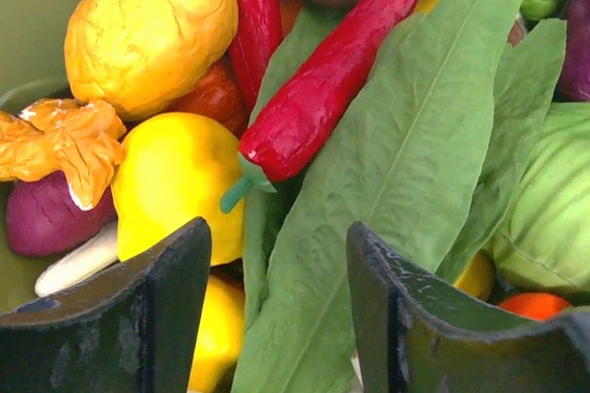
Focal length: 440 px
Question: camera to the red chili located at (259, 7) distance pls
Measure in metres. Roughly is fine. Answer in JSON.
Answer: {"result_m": 0.21}

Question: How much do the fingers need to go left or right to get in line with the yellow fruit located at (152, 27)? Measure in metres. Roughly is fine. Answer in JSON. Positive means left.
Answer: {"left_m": 0.05}

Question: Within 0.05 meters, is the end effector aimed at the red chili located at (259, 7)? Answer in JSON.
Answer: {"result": true}

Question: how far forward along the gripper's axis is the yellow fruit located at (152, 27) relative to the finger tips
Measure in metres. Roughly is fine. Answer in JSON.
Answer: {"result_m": 0.08}

